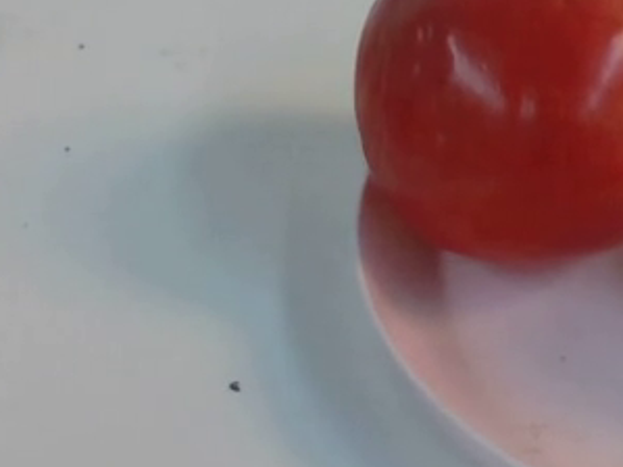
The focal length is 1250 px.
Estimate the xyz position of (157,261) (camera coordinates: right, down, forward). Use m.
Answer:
(-0.038, 0.007, 0.313)

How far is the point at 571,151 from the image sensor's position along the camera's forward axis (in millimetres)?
254

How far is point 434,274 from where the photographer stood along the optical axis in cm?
29.8

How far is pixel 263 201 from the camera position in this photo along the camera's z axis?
0.329 metres

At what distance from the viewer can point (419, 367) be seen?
0.878ft

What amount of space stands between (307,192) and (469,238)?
2.63 inches

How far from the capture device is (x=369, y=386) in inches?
10.92

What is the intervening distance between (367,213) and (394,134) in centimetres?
3.8

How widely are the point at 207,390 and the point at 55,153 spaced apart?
0.101 metres

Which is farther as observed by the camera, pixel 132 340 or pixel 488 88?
pixel 132 340

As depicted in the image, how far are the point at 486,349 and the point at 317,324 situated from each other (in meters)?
0.040

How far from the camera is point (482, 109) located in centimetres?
25.1

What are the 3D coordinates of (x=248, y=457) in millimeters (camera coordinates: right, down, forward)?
(-13, 47, 265)

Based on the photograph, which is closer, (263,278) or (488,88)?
(488,88)

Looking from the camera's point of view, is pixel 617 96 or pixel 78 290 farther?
pixel 78 290

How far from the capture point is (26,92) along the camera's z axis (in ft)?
1.220

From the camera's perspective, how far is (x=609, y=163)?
0.845ft

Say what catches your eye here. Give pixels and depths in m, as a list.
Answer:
- pink plate (576,390): 0.271 m
- apples (528,86): 0.249 m
